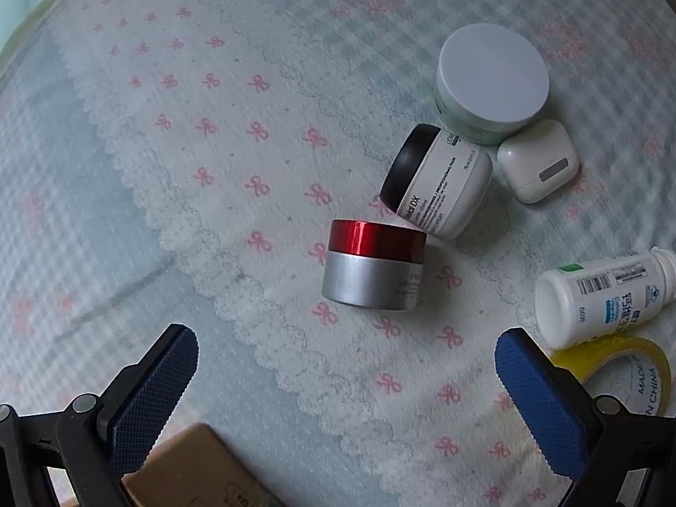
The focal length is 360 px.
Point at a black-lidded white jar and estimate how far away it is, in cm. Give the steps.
Position in the image: (435, 183)
Edge pixels: (395, 158), (478, 204)
Span in pixels = √((478 − 395)² + (204 − 158)²) = 95 px
Physical span ≈ 4.7 cm
Depth = focal length × physical span / span in pixels = 360 × 4.7 / 95 = 17.8 cm
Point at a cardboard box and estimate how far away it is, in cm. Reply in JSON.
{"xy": [202, 504], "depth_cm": 14.6}
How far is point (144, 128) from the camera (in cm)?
23.8
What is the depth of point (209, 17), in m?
0.244
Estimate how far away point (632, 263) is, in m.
0.161
